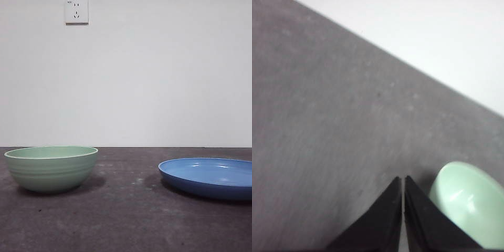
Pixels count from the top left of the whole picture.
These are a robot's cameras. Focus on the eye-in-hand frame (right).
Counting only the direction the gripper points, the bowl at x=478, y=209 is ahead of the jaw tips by 17.2 centimeters.
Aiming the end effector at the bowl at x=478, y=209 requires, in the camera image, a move down.
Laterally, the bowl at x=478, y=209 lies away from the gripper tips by 10.6 centimeters to the right.
